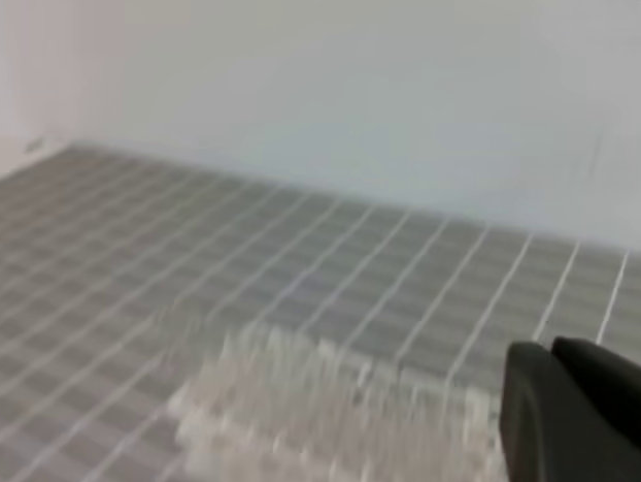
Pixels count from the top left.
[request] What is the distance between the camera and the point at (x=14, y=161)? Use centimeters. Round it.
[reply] 98 cm.
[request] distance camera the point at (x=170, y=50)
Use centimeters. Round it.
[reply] 85 cm.
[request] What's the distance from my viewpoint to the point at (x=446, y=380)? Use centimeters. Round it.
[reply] 51 cm.
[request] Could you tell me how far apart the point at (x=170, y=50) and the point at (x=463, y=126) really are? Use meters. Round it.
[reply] 0.41 m.
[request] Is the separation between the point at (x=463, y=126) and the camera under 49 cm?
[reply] No.
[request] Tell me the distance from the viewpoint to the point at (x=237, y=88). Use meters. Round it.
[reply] 0.82 m.
